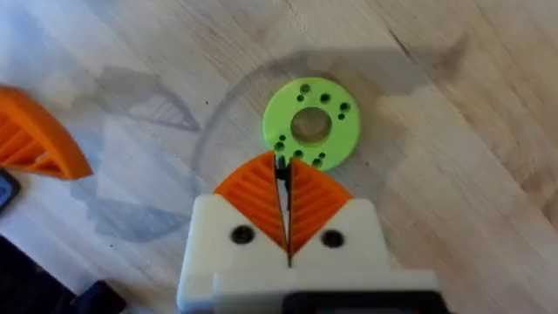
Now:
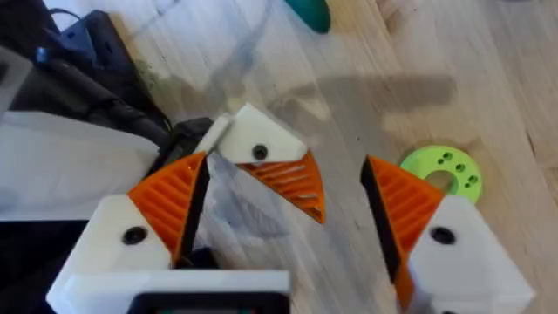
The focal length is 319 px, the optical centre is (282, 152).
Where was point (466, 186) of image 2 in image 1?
[341, 117]
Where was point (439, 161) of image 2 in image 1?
[299, 98]
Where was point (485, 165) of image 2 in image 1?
[355, 86]
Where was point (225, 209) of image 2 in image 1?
[99, 232]
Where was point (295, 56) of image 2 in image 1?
[95, 28]
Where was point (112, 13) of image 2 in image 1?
out of view
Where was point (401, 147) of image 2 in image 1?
[258, 97]
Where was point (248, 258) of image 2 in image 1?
[147, 278]
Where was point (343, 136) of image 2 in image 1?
[188, 106]
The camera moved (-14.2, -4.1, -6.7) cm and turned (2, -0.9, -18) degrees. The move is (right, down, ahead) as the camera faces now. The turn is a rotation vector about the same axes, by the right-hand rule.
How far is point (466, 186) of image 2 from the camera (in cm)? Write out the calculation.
In image 1: (341, 117)
Lens distortion: small
With the camera's turn undone = (341, 117) rotated by (-2, 0.9, 18) degrees = (352, 149)
Shift in x = 352 − 466 = -114 px
Pixels from centre = 352 − 282 = 70 px
Depth = (focal length × move right − pixels from centre × move ahead) ÷ shift = (319 × (-14.2) − 70 × (-6.7)) ÷ (-114) = (-4529.8 − (-469)) ÷ (-114) = -4060.8 ÷ (-114) = 35.6 cm
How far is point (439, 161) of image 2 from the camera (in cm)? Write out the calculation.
In image 1: (299, 98)
Lens distortion: small
With the camera's turn undone = (299, 98) rotated by (-2, 0.9, 18) degrees = (318, 118)
Shift in x = 318 − 439 = -121 px
Pixels from centre = 318 − 282 = 36 px
Depth = (focal length × move right − pixels from centre × move ahead) ÷ shift = (319 × (-14.2) − 36 × (-6.7)) ÷ (-121) = (-4529.8 − (-241.2)) ÷ (-121) = -4288.6 ÷ (-121) = 35.4 cm
